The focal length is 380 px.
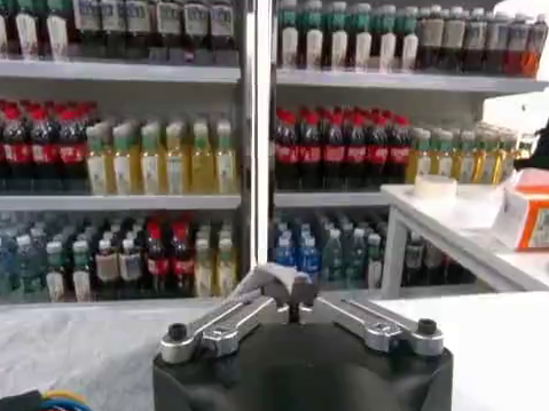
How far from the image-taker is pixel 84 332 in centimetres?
35.7

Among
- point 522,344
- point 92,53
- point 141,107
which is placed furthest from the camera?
point 141,107

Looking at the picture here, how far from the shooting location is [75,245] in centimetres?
112.1

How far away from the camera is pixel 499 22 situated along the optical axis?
3.765 feet

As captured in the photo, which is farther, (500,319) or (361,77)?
(361,77)

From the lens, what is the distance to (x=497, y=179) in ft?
4.071

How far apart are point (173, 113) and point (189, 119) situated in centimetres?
6.0

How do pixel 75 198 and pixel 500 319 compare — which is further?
pixel 75 198

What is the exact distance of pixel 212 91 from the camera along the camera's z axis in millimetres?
1397

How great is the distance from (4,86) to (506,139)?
1.685 metres

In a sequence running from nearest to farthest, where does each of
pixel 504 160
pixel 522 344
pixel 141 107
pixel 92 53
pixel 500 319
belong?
pixel 522 344
pixel 500 319
pixel 92 53
pixel 504 160
pixel 141 107

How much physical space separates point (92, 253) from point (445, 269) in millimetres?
1141

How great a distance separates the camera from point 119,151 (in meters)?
1.079

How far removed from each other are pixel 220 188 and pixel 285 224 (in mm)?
306

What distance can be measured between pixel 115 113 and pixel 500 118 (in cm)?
148.2

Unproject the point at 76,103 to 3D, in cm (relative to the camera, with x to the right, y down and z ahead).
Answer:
(-65.2, -33.4, 125.4)

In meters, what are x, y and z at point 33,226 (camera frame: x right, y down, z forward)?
(-0.764, 0.066, 1.207)

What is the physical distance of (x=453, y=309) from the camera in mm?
416

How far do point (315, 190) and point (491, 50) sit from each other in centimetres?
70.0

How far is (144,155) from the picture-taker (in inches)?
42.69

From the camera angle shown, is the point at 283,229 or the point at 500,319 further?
the point at 283,229

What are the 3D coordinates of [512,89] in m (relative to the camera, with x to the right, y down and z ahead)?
(0.754, -0.365, 1.182)

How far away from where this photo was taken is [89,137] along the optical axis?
1062 mm
